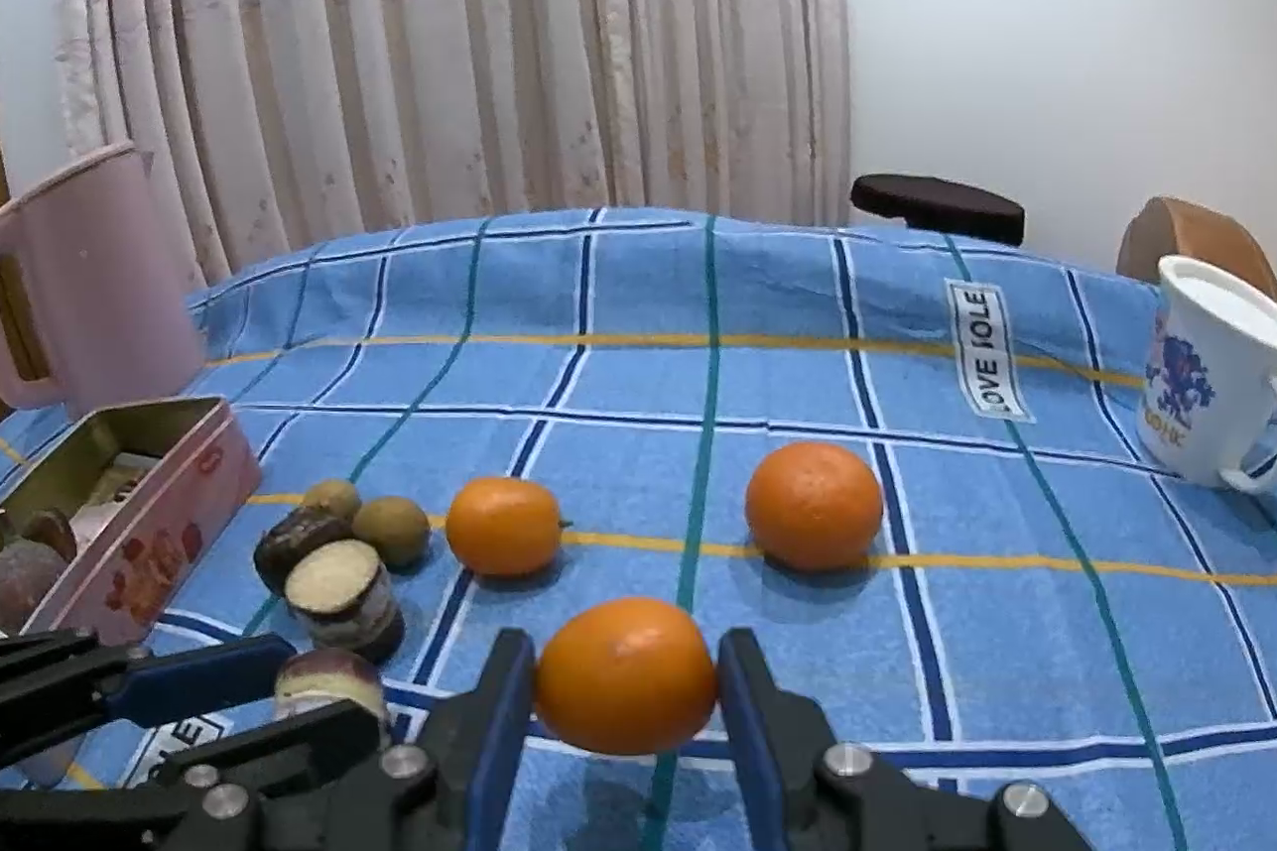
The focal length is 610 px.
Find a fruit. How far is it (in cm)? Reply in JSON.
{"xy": [625, 681], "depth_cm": 10.9}
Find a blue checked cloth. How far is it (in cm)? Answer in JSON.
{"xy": [702, 341], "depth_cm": 32.9}
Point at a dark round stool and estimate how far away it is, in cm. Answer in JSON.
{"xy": [928, 202], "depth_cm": 156.1}
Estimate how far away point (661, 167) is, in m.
1.481
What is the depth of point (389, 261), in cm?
39.1
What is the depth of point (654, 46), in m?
1.273
